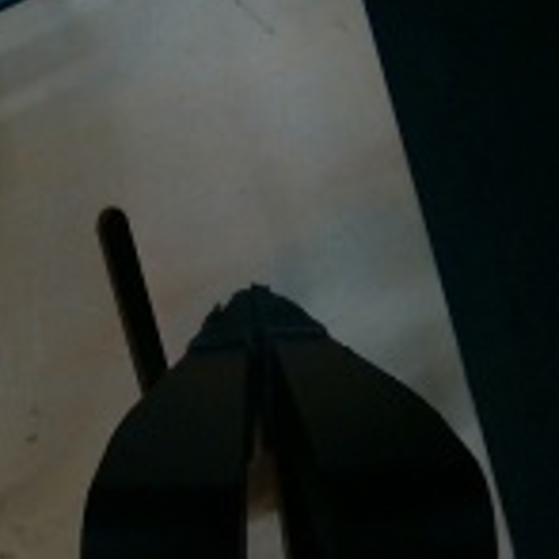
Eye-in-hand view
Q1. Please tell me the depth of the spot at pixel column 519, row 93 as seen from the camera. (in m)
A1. ~0.260 metres

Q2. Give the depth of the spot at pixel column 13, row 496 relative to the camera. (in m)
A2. ~0.145 metres

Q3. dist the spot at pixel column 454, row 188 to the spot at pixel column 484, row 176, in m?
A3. ~0.014 metres

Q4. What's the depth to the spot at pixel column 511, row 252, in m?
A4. ~0.261 metres

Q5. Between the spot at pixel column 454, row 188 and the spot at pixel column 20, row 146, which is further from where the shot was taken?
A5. The spot at pixel column 454, row 188

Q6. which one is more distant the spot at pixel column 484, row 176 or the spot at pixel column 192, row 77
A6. The spot at pixel column 484, row 176

